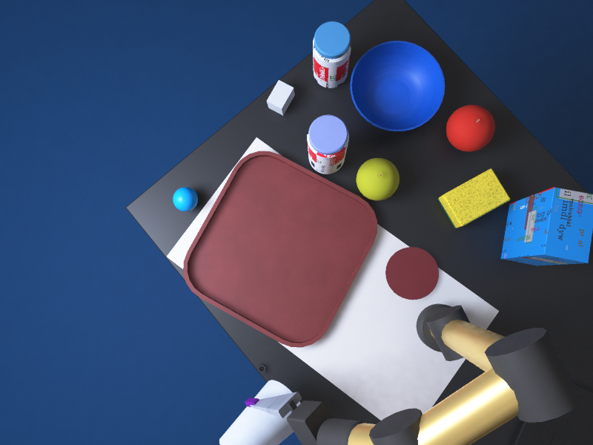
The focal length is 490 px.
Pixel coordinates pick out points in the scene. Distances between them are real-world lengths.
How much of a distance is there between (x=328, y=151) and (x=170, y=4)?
1485mm

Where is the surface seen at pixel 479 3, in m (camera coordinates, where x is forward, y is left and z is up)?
(1.850, -0.688, 0.822)

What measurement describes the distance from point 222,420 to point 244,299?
3.436 ft

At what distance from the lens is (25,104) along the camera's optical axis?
188.8 cm

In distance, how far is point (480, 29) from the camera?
1839 millimetres

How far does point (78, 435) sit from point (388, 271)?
4.761 feet

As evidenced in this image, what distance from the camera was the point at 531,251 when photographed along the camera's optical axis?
0.729 metres

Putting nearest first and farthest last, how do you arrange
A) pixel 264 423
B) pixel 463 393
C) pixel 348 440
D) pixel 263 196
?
pixel 463 393 < pixel 348 440 < pixel 264 423 < pixel 263 196

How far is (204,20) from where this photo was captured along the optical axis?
1.892 meters

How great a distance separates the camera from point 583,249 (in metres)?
0.685

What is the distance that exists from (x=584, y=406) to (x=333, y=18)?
154.7 cm

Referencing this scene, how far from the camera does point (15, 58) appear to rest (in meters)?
1.910

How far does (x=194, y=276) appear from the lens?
0.867 meters

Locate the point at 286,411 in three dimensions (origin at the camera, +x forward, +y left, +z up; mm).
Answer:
(630, 13, -241)

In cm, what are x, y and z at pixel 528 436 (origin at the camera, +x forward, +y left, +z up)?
(80.6, -38.0, -35.0)

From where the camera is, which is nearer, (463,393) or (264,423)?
(463,393)

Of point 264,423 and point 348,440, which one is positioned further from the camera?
point 264,423

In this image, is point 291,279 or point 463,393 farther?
point 291,279

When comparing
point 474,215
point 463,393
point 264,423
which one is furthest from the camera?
point 474,215

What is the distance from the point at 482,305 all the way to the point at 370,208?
25.1 cm

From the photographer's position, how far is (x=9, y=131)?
1.879 m

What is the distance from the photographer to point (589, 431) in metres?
0.802

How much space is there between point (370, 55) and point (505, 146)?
28.6cm
